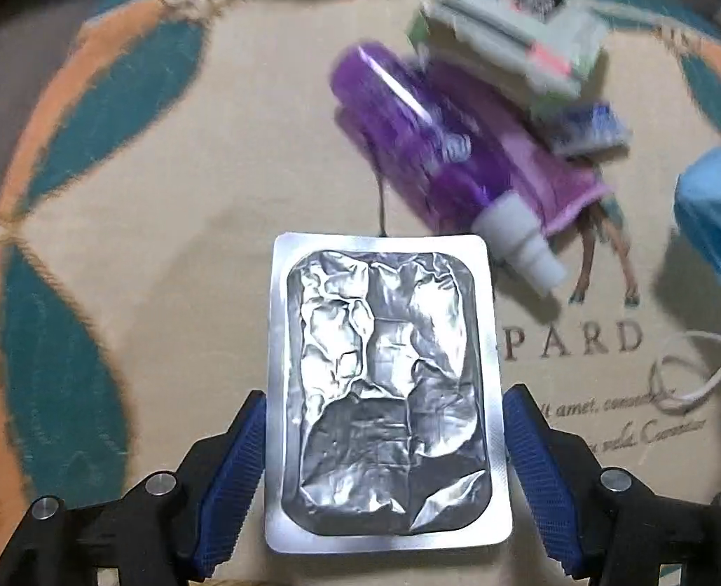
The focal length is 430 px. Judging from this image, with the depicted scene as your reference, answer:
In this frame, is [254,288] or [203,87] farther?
[203,87]

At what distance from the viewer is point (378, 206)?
0.567ft

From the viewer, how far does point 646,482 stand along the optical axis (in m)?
0.132

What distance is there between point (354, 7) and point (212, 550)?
25.8 cm

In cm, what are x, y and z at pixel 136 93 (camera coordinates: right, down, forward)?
(-12.4, -10.7, 19.4)

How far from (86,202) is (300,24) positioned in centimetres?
14.8

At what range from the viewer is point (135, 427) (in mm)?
142

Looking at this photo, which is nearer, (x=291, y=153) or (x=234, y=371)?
(x=234, y=371)

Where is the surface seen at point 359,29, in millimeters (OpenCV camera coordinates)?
(-3, -145, 207)

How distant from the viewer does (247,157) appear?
0.181 m

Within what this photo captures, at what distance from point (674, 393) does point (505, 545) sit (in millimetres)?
96

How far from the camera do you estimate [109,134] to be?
0.186m

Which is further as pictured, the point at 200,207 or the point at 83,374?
the point at 200,207

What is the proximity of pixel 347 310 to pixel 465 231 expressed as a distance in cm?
6.9

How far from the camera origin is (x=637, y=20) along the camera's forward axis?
0.212 m

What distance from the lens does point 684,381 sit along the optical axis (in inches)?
5.71

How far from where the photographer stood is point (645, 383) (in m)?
0.146

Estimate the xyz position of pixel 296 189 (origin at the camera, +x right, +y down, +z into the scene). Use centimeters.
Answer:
(-2.7, -4.3, 17.5)

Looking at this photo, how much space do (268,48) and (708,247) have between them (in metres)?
0.232

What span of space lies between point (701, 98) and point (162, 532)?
33.6 cm

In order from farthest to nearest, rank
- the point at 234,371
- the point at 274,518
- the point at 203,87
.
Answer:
1. the point at 203,87
2. the point at 234,371
3. the point at 274,518

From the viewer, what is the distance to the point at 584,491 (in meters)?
0.069

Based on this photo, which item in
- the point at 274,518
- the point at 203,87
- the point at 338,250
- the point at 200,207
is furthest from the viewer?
the point at 203,87
